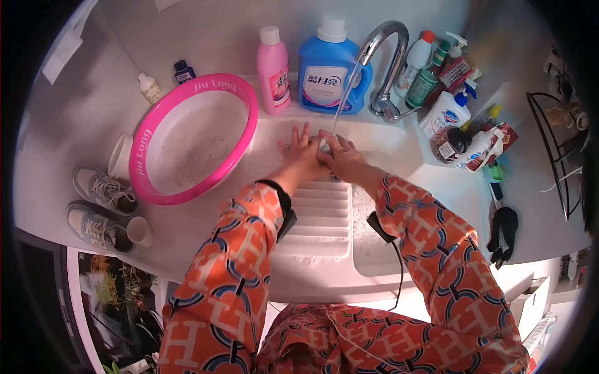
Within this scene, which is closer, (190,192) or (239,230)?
(239,230)

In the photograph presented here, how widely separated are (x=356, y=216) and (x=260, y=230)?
35.7cm

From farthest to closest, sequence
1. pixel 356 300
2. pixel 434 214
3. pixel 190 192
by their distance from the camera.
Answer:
pixel 356 300
pixel 190 192
pixel 434 214

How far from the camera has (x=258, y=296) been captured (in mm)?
185

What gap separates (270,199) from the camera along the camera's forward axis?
0.268 m

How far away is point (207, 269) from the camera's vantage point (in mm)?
161

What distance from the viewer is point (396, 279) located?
355 millimetres

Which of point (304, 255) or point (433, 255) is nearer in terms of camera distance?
point (433, 255)

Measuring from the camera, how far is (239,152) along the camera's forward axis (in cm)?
32.7

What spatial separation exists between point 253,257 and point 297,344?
0.376 feet

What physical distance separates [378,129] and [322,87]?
0.236 m

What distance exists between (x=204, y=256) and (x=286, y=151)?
32.1 centimetres

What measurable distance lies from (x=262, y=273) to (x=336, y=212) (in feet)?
0.795

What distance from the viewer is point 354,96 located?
434 millimetres

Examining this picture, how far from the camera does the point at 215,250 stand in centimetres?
18.4

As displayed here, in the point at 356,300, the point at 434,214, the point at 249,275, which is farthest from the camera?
the point at 356,300

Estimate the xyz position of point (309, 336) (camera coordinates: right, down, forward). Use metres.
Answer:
(0.007, 0.204, 0.212)

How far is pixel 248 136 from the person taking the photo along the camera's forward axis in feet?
1.110

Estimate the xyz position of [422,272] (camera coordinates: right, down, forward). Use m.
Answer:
(0.160, 0.110, 0.206)

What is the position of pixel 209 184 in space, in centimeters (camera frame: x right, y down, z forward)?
(-16.3, -1.2, 30.2)

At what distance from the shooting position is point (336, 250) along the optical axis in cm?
38.4

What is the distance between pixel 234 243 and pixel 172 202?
0.647ft

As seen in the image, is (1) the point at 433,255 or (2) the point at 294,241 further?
(2) the point at 294,241
